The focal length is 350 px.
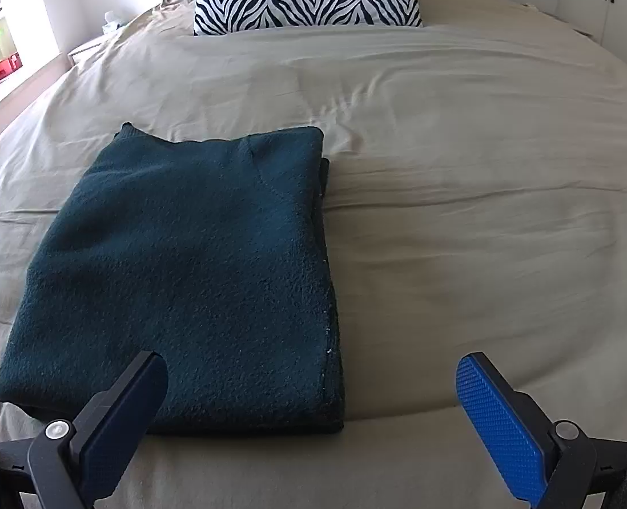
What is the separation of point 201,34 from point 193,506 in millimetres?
1022

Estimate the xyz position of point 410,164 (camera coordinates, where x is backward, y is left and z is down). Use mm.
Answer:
(-326, -94, -87)

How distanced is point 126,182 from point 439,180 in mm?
279

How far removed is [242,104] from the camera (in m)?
0.437

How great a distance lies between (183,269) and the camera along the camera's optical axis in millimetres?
207

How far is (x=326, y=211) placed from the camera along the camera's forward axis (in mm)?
290

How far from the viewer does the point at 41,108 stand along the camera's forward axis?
56.9cm

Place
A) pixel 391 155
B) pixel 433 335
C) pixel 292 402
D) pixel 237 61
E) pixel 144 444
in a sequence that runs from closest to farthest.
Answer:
pixel 292 402
pixel 144 444
pixel 433 335
pixel 391 155
pixel 237 61

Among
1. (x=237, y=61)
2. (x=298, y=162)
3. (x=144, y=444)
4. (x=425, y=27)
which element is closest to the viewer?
(x=144, y=444)

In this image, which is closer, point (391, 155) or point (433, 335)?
point (433, 335)

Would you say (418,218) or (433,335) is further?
(418,218)

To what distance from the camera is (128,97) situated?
512 mm

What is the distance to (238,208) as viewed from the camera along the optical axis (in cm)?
23.7

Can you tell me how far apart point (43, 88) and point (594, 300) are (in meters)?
2.184

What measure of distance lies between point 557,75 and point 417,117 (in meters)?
0.412

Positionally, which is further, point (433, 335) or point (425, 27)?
point (425, 27)

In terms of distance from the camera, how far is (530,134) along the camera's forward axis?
362 mm

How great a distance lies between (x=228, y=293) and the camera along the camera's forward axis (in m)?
0.194

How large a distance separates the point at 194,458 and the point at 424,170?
0.994ft

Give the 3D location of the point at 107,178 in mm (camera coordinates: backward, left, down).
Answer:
(-278, 188, -69)

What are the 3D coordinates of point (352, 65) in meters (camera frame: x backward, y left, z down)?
(-0.516, -0.064, -0.309)

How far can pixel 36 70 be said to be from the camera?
4.109 ft

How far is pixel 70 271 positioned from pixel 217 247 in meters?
0.114
